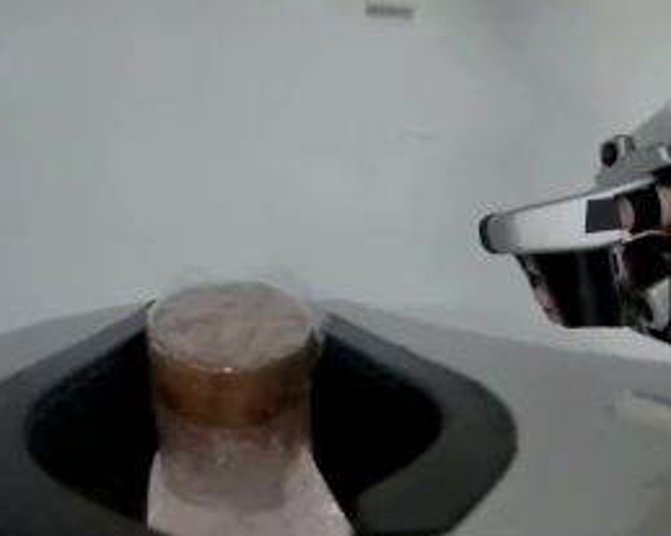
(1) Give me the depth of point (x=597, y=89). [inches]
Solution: About 28.0in.
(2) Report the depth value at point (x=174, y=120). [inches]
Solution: About 24.9in.
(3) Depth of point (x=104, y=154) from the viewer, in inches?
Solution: About 25.2in.
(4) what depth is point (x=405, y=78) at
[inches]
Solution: About 25.8in.
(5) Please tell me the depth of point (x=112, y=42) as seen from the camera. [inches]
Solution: About 22.1in.
